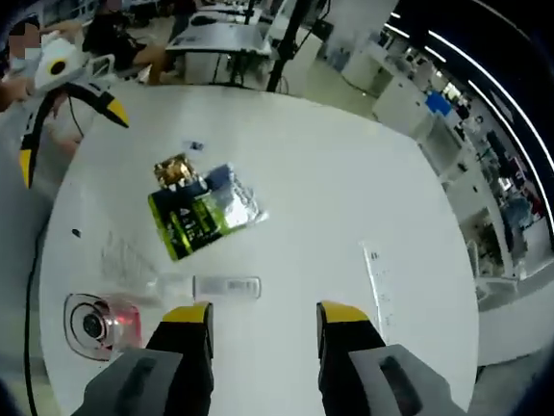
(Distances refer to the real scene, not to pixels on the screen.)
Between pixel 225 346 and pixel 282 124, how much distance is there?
0.453m

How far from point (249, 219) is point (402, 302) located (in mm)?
340

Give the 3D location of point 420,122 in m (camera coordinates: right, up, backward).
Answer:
(1.616, 0.961, -1.723)

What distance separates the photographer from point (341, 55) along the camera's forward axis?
2.897 meters

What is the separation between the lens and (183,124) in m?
0.367

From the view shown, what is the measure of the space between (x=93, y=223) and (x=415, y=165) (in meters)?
0.916

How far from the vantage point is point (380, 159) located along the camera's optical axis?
1.747 ft

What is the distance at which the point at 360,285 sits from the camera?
310 mm

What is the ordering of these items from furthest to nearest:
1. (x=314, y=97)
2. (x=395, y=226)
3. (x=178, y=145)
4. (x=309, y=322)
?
(x=314, y=97) > (x=395, y=226) > (x=178, y=145) > (x=309, y=322)

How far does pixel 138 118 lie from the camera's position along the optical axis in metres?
0.342

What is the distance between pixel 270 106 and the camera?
48.6 centimetres

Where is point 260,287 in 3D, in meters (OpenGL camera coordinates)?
(-0.022, -0.106, -0.259)

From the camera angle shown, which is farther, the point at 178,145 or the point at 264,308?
the point at 178,145

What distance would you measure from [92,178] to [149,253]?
19.1 centimetres

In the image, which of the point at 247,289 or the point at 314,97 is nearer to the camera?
the point at 247,289

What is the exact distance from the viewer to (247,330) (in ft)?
0.745

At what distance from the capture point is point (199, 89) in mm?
449

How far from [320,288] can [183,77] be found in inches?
88.10

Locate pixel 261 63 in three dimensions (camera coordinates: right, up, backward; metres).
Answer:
(-0.143, 1.505, -1.729)

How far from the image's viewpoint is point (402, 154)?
24.37 inches

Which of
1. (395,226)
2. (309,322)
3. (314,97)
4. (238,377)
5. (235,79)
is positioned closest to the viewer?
(238,377)

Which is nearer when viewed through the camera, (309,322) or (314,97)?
(309,322)

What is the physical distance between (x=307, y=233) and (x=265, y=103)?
362 mm
